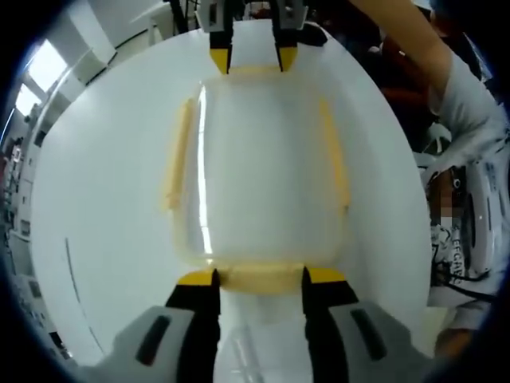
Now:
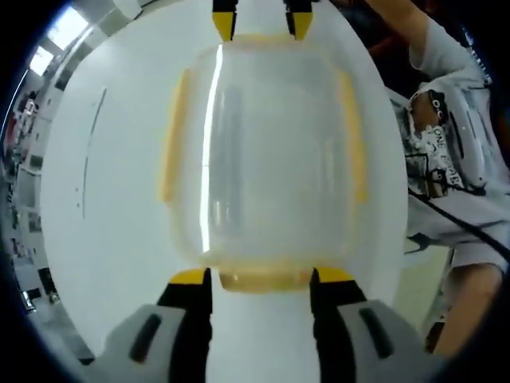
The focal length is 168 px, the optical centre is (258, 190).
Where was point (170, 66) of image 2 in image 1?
[129, 259]
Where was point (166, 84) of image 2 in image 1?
[141, 299]
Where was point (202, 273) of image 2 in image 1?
on the gripper
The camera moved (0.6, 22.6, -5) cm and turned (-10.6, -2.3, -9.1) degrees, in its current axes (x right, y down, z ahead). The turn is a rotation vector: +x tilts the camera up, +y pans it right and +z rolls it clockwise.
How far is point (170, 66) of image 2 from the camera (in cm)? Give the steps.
In image 1: (129, 259)
Lens distortion: too large to triangulate
Depth ≈ 18.9 cm
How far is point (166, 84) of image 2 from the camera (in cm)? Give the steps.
In image 1: (141, 299)
Lens distortion: too large to triangulate
Depth ≈ 18.7 cm
